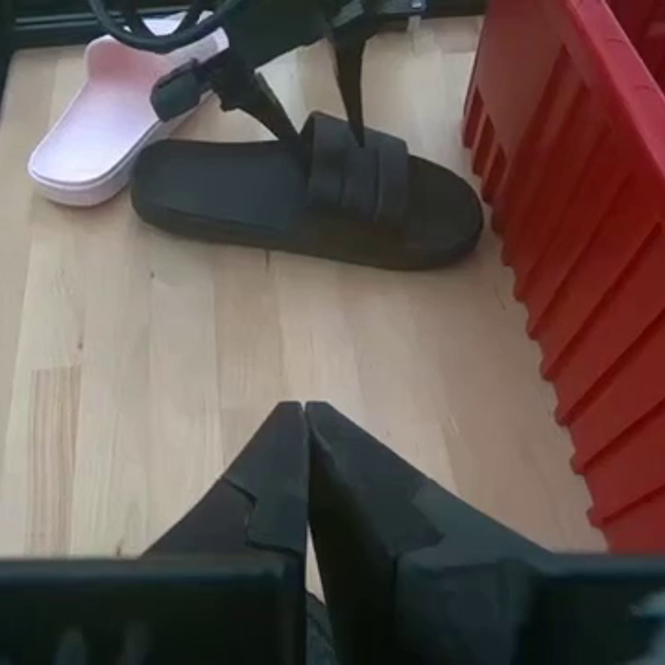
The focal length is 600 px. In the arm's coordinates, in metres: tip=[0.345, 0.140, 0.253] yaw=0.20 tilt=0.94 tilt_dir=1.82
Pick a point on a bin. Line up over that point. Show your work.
Bin: at (628, 278)
Spot straight below the gripper: (309, 625)
Gap right in the image: about 0.158 m
Gap up in the image: about 0.132 m
Image right, in the arm's axes = (cos(yaw), sin(yaw)) = (cos(0.20), sin(0.20)) = (0.980, 0.199)
Image up, in the arm's axes = (-sin(yaw), cos(yaw)) = (-0.199, 0.980)
Move = gap right * image right + gap up * image up = 0.158 * (0.980, 0.199) + 0.132 * (-0.199, 0.980) = (0.129, 0.161) m
Target = tip + move = (0.345, 0.140) + (0.129, 0.161) = (0.474, 0.301) m
Distance to move = sqrt(0.129^2 + 0.161^2) = 0.206 m
Lined up before moving (within 0.02 m)? 0.206 >= 0.02, so no
